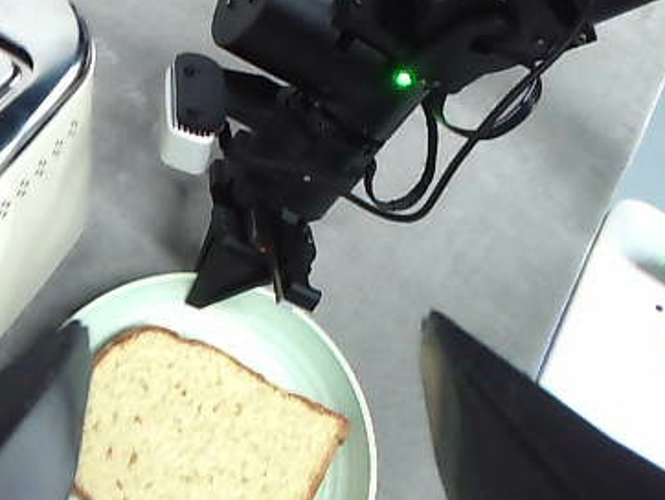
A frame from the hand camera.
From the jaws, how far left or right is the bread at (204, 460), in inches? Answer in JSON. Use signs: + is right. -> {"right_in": -1.1}
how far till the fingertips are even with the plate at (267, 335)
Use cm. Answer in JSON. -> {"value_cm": 34.0}
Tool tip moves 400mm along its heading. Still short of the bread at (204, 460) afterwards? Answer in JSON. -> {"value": false}
